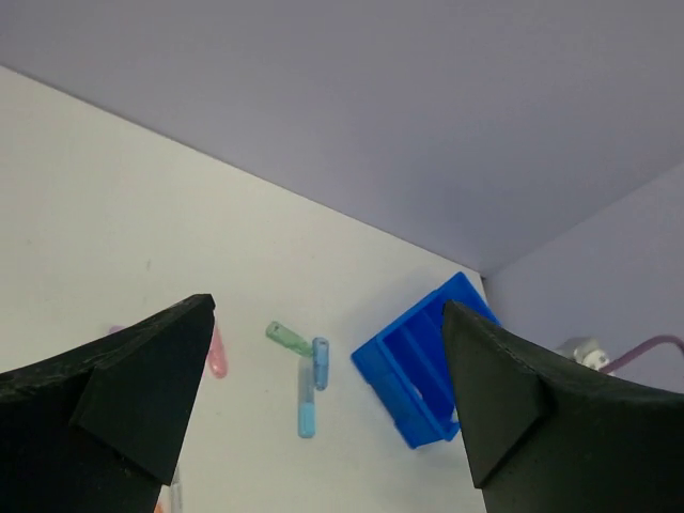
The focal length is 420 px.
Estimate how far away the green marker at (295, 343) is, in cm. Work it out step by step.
True span ≈ 8.2 cm
Endpoints: (268, 327), (311, 353)
Apparent span = √((311 − 268)² + (353 − 327)²) = 50 px
Depth = focal length × true span ÷ apparent span = 420 × 8.2 ÷ 50 = 68.9 cm
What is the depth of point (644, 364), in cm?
77.6
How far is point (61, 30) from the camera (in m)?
0.59
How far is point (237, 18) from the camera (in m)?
0.59
